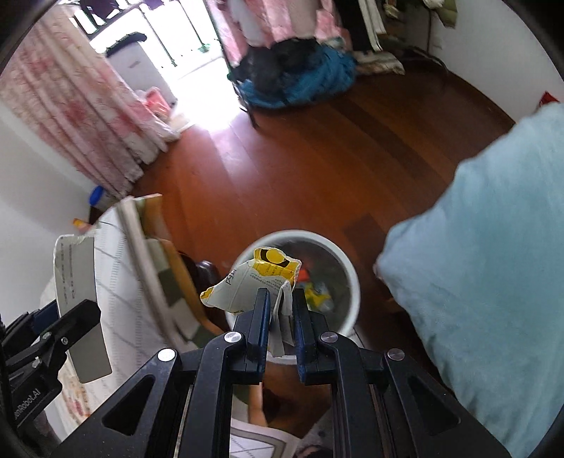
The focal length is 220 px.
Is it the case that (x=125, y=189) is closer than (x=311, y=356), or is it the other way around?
(x=311, y=356)

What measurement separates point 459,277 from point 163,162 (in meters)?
1.316

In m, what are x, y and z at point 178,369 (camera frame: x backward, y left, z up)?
(-0.061, 0.036, -0.046)

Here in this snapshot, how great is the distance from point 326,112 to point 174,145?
870mm

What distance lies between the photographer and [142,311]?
0.940 ft

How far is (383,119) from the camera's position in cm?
80.3

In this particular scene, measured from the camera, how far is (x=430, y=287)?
15.2 centimetres

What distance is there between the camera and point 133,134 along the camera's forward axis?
0.893 metres

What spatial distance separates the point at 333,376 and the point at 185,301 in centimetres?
45.4

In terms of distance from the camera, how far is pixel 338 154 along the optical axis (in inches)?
30.74

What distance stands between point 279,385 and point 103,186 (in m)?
1.262

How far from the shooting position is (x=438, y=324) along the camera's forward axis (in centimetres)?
14.0

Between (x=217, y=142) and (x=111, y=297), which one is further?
(x=217, y=142)

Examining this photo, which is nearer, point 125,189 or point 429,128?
point 429,128

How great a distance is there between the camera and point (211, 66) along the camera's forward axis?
1570 millimetres

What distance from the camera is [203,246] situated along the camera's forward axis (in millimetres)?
773

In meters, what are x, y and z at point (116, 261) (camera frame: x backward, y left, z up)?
(-0.295, 0.281, -0.037)

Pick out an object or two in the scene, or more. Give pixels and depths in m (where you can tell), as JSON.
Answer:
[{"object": "white bin", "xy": [347, 282], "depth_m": 0.377}, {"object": "pale blue cushion", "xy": [493, 246]}, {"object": "crumpled yellow wrapper", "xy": [253, 278], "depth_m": 0.123}]
